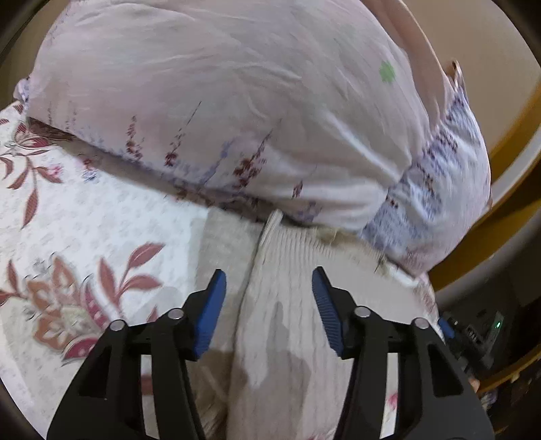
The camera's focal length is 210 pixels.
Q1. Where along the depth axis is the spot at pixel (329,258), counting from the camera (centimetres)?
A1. 26.3 centimetres

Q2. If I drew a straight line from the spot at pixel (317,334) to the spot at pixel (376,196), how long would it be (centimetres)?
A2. 19.1 centimetres

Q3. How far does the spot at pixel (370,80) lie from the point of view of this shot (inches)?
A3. 5.0 inches

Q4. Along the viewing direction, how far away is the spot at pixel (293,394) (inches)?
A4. 5.2 inches

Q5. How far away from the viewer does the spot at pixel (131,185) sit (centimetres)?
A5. 16.4 centimetres

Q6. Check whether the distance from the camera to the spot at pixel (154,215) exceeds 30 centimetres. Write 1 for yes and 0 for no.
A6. 0

